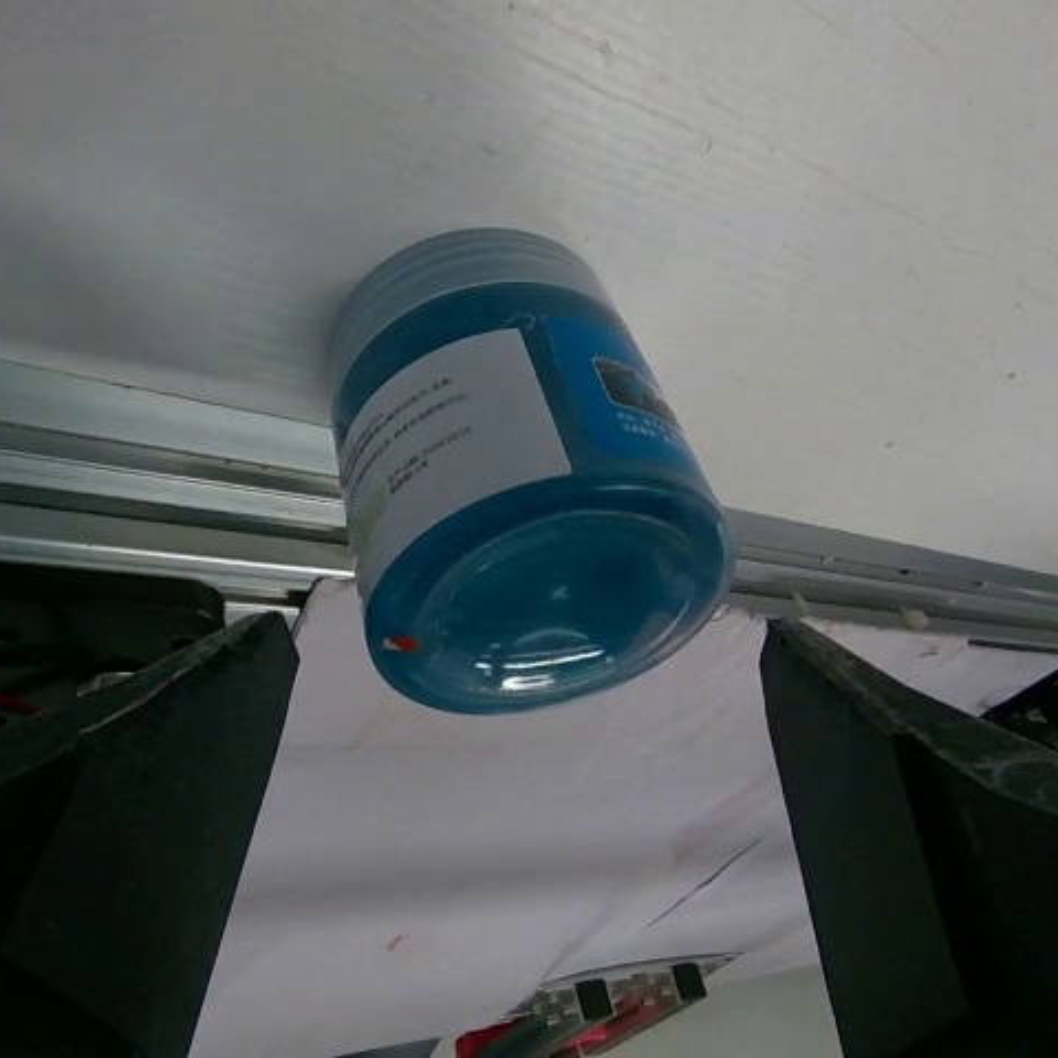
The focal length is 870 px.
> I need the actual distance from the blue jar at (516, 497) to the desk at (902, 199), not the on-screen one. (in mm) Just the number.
123
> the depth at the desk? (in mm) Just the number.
188
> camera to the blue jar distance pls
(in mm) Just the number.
126
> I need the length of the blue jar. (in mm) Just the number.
91
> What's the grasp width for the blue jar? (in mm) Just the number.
58
